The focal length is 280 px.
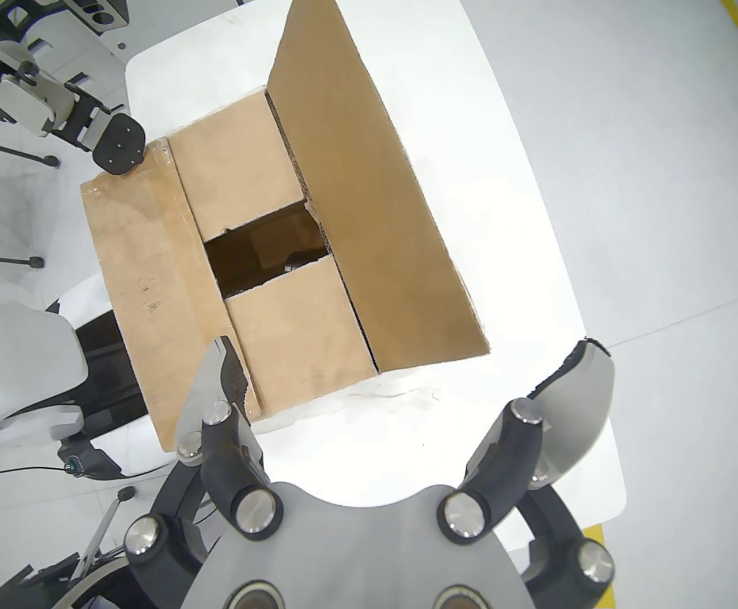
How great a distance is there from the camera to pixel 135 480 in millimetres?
1055

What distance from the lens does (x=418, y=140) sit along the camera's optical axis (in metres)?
0.41

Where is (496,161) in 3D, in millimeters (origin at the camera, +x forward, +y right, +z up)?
(402, 200, 223)

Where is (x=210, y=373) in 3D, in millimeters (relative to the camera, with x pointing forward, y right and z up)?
(104, -58, -25)

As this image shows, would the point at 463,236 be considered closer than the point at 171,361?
No

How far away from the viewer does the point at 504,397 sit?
0.40 m

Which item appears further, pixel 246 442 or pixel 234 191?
pixel 234 191

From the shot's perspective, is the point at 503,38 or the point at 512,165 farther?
the point at 503,38

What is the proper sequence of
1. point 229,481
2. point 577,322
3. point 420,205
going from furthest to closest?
point 577,322 > point 420,205 > point 229,481

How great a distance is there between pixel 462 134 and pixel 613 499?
58.5 cm

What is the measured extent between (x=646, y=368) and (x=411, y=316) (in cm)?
125.5

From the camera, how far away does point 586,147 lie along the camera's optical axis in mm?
965

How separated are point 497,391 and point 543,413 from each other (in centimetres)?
37.7

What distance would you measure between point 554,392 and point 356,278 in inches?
7.41

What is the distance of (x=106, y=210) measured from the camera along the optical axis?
0.28 meters

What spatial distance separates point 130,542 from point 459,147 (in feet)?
1.65

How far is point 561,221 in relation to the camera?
0.98 m

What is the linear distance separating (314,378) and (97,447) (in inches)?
35.03

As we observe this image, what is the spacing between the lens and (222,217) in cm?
27.1

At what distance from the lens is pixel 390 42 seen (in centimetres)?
41.9

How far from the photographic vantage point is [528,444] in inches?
2.46

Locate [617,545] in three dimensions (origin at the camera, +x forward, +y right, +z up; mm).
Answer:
(968, 977, -899)

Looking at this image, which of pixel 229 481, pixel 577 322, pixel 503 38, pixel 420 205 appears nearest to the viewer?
pixel 229 481
